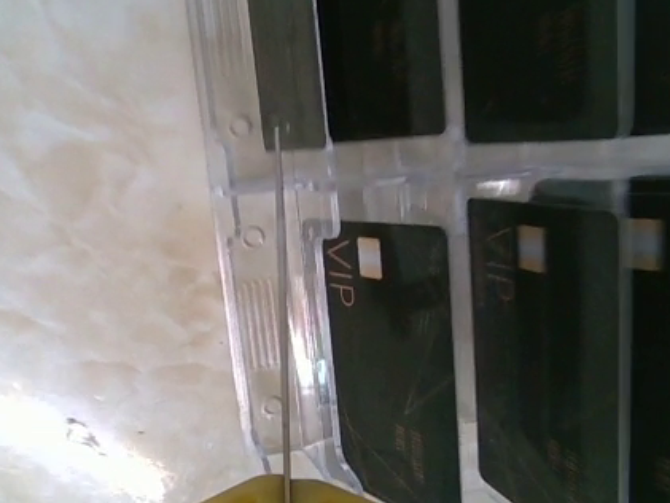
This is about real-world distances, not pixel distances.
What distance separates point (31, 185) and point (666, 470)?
19.0cm

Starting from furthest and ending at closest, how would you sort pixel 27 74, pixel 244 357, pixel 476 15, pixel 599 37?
pixel 244 357 → pixel 27 74 → pixel 476 15 → pixel 599 37

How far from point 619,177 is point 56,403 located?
0.18 m

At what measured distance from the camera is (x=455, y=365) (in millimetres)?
157

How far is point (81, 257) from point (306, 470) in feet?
0.36

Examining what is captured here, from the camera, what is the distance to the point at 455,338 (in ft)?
0.51

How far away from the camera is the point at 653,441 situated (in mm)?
138

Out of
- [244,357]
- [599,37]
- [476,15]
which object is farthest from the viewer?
[244,357]

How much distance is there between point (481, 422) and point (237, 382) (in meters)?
0.09

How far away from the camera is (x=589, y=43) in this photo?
13.6 centimetres

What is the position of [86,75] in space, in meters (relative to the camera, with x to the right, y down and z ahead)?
(-0.078, -0.055, 0.193)

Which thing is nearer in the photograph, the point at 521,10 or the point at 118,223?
the point at 521,10

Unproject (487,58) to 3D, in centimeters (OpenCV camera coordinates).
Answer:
(3.6, -4.6, 15.4)

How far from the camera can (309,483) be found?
0.09 meters

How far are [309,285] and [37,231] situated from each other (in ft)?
0.30

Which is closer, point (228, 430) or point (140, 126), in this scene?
point (140, 126)

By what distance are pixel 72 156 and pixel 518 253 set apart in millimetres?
138

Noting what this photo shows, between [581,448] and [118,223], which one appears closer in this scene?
[581,448]

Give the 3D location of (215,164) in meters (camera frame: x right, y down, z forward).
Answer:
(-0.040, -0.029, 0.205)

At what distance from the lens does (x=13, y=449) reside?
20.6cm

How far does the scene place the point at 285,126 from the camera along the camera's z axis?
0.20 metres

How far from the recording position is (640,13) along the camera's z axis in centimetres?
13.2

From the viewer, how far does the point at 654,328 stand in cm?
13.6
